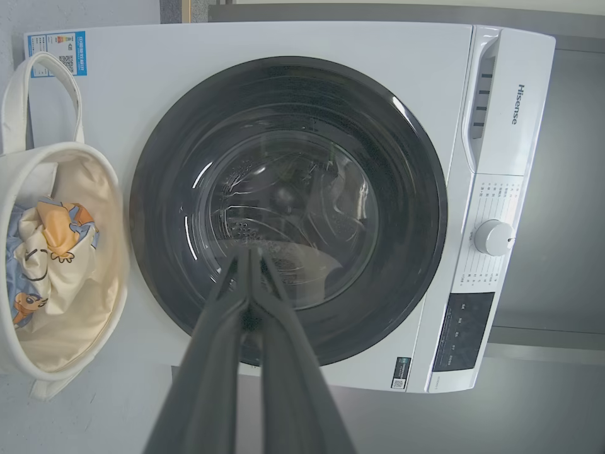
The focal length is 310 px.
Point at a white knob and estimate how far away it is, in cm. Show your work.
Location: (495, 232)
Edges: (476, 231), (512, 244)
Size in the image = √((512 − 476)² + (244 − 231)²) = 38 px
Actual size ≈ 5.4 cm
Distance = focal length × actual size / size in the image = 310 × 5.4 / 38 = 44.1 cm
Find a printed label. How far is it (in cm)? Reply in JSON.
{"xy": [64, 45], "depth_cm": 49.1}
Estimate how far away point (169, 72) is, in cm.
48.2
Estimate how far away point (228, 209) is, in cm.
53.9
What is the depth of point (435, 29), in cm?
41.2
